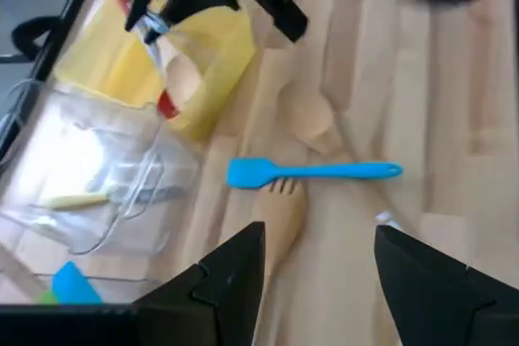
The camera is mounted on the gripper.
Query: Would the fingertips overshoot the wooden fork at (284, 217) if the gripper advanced 20 in? Answer yes or no.
Result: Yes.
Query: The wooden spoon at (307, 116) doesn't move. Which direction in the frame, up or down, does the wooden fork at (284, 217) have to travel to reach it?
Result: Up.
Query: Which horizontal side of the robot's hand does the wooden fork at (284, 217) occupy in the photo?
Result: Left.
